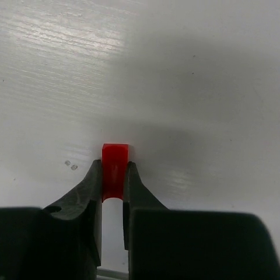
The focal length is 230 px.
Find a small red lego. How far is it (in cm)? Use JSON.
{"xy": [115, 152], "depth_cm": 13.8}
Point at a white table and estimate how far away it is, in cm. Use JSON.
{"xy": [20, 70], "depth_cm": 13.3}
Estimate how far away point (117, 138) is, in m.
0.144
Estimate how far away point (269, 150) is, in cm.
14.3
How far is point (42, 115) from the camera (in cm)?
14.1
